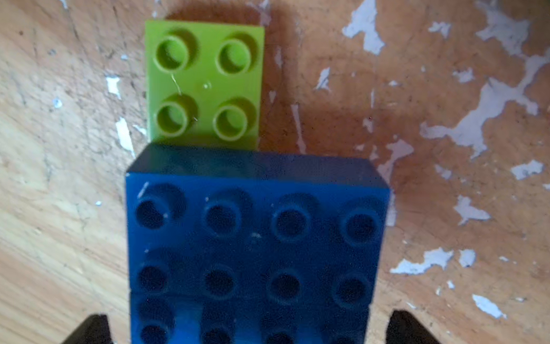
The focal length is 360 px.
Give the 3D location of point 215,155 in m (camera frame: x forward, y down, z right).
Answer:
(0.101, -0.005, -0.018)

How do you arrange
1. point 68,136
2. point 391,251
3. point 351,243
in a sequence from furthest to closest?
point 391,251 > point 68,136 > point 351,243

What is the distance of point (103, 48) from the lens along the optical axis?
108mm

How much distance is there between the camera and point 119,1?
103 mm

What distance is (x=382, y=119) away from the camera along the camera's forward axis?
0.121 meters

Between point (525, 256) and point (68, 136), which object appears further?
point (525, 256)

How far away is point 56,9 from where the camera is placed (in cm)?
10.3

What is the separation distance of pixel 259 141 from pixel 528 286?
0.115 meters

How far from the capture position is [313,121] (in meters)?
0.120

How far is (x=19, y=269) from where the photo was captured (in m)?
0.134

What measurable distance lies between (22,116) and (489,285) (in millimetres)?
179

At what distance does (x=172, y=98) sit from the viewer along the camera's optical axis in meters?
0.098

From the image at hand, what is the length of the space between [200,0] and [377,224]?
7.9 cm

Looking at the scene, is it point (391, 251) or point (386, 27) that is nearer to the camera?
point (386, 27)

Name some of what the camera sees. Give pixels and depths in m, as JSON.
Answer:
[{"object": "blue bricks", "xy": [256, 277], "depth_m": 0.099}, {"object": "lime brick", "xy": [205, 78], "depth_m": 0.097}]

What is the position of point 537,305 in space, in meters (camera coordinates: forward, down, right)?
(0.150, 0.047, 0.100)

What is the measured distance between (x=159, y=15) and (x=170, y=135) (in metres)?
0.036

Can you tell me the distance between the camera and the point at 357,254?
0.098 meters
